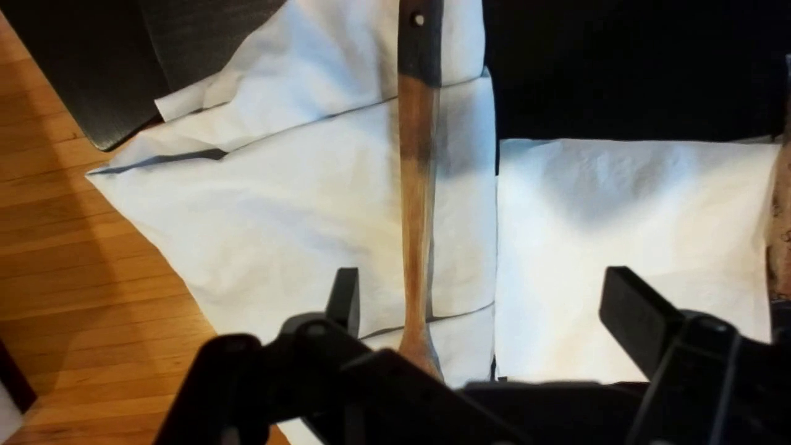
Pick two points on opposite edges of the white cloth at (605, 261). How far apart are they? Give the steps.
Real size ≈ 16.0 cm
Edge pixels: (498, 259), (764, 264)
Size in the image = √((764 − 498)² + (264 − 259)²) = 266 px
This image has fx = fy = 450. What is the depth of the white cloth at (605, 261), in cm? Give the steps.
Depth = focal length × real size ÷ size in the image = 450 × 16.0 ÷ 266 = 27.1 cm
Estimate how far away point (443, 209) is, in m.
0.266
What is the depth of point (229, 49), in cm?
25.9
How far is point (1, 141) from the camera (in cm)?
110.4
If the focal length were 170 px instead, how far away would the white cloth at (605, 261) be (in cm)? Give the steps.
Depth = focal length × real size ÷ size in the image = 170 × 16.0 ÷ 266 = 10.2 cm
